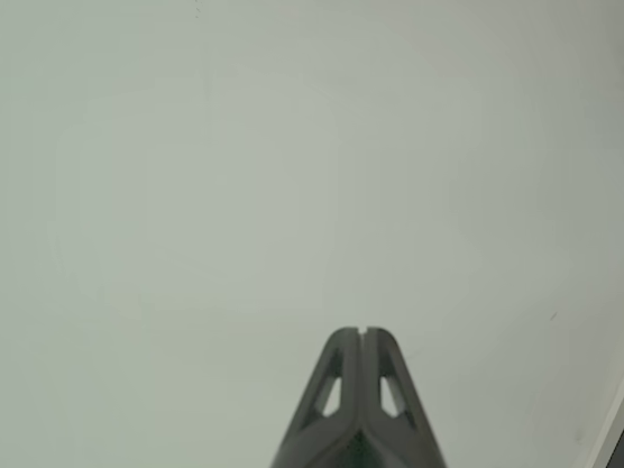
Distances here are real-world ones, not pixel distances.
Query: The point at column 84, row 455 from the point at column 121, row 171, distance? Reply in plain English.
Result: The direct distance between the point at column 84, row 455 and the point at column 121, row 171 works out to 41.9 cm.
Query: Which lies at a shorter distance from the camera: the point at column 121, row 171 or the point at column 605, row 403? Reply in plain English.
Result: Of the point at column 121, row 171 and the point at column 605, row 403, the camera is closer to the point at column 121, row 171.
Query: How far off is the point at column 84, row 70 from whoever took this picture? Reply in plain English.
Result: The point at column 84, row 70 has a depth from the camera of 55.2 cm.
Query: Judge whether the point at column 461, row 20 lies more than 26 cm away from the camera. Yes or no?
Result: Yes
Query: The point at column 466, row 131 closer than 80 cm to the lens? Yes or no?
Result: Yes
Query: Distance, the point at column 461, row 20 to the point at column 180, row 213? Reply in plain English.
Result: distance from the point at column 461, row 20 to the point at column 180, row 213 is roughly 33.9 cm
